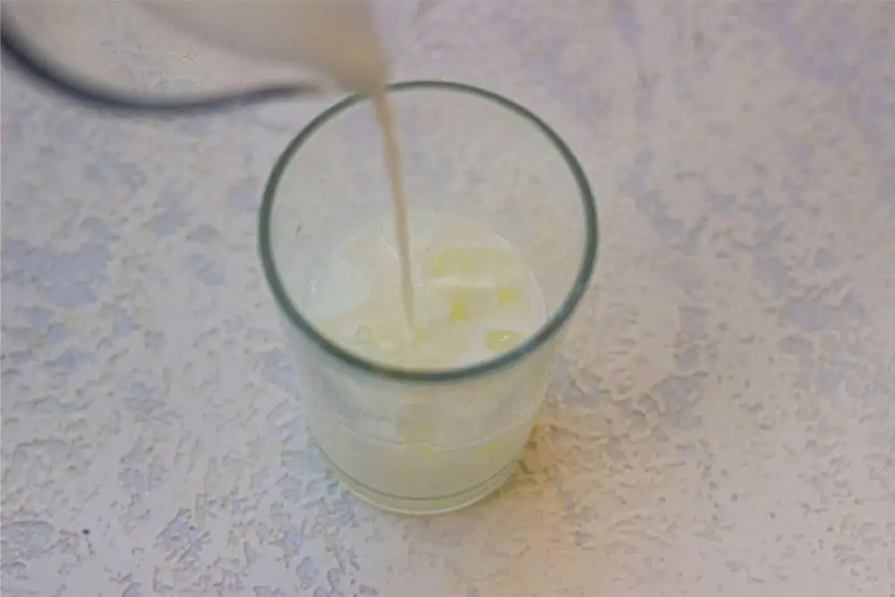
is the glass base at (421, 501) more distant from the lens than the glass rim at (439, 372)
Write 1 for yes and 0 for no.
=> 1
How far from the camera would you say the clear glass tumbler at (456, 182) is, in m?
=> 0.434 m.
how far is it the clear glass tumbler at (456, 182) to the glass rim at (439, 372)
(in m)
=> 0.085 m.
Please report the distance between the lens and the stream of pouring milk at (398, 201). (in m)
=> 0.396 m.
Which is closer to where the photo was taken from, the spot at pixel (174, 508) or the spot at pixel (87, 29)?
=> The spot at pixel (174, 508).
